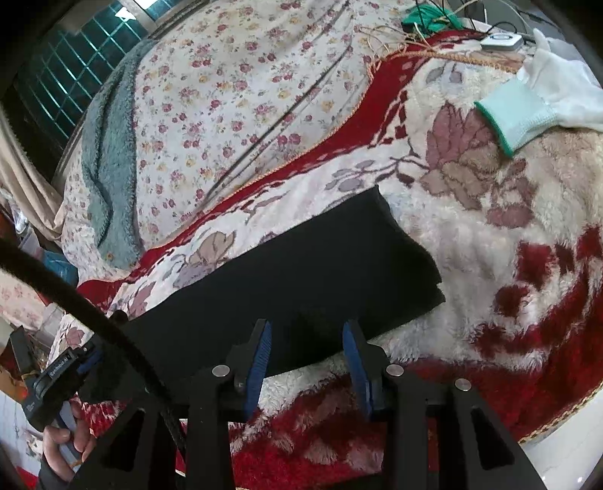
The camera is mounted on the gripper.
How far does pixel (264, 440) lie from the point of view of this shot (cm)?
about 12.3 cm
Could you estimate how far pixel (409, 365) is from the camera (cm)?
about 10.9 cm
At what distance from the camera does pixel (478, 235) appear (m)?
about 0.133 m
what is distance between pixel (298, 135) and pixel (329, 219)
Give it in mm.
about 330 mm
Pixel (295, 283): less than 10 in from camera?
yes
